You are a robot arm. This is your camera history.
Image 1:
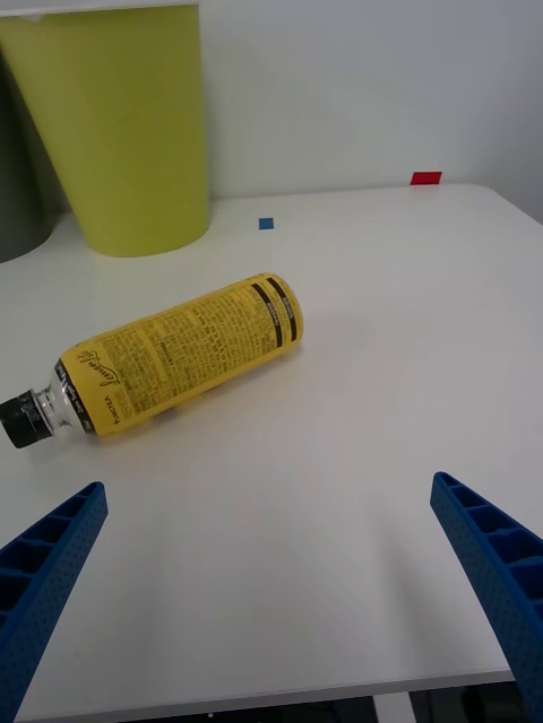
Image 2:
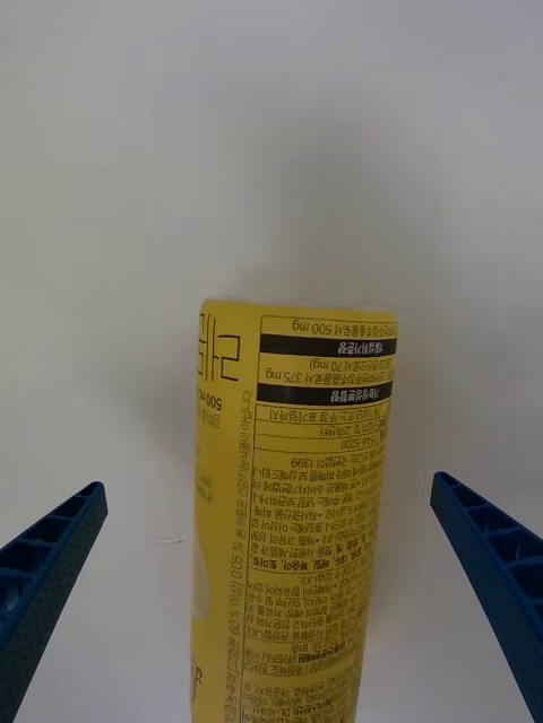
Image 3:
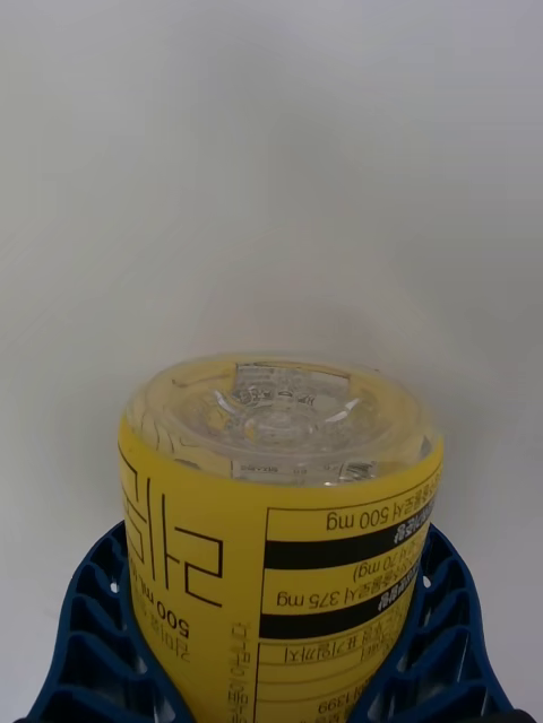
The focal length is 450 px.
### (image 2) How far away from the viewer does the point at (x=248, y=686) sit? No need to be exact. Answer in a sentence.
I'd say 0.13 m.

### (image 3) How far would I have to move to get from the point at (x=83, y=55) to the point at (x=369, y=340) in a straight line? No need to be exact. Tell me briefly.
~0.12 m

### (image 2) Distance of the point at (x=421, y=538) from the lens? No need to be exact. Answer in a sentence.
It's roughly 0.17 m from the lens.

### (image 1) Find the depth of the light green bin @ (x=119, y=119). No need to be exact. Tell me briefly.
0.41 m or so.

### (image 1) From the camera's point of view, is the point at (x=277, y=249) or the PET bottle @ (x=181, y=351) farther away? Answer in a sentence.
The more distant is the point at (x=277, y=249).

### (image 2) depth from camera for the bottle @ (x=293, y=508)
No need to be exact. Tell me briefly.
Close to 0.12 m.

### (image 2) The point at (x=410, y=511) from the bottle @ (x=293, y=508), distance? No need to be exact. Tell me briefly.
0.07 m or so.

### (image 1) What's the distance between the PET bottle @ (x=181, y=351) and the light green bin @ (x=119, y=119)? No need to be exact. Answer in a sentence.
My estimate is 0.27 m.

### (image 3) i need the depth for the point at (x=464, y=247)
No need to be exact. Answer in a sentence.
I'd say 0.12 m.

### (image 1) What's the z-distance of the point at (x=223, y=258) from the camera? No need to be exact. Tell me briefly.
0.50 m from the camera.

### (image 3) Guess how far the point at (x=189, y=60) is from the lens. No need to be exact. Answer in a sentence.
The depth is 0.12 m.

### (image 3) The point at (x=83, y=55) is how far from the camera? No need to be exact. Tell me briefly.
0.13 m from the camera.

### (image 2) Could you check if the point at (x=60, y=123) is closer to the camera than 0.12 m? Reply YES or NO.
NO.

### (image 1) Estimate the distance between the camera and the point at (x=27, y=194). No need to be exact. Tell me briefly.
Depth: 0.52 m.

